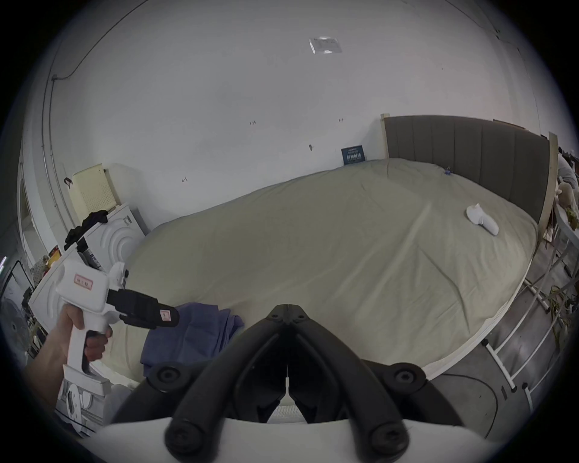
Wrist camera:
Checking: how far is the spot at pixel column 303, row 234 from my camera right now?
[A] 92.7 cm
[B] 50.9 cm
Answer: B
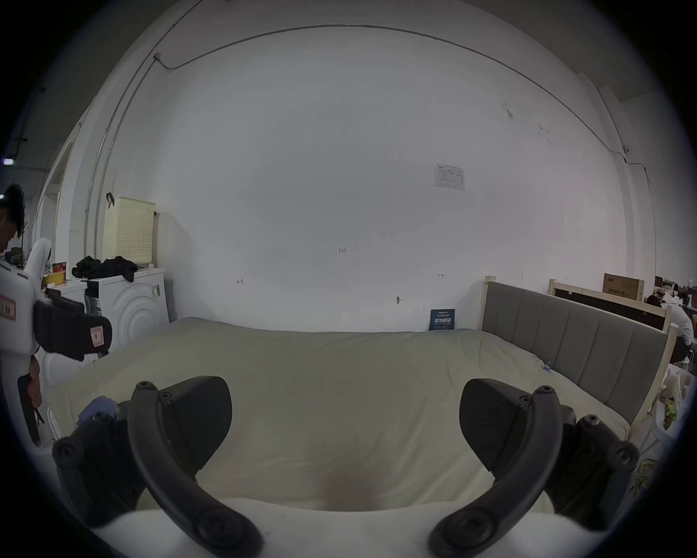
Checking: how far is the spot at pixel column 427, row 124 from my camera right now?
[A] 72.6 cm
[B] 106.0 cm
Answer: B
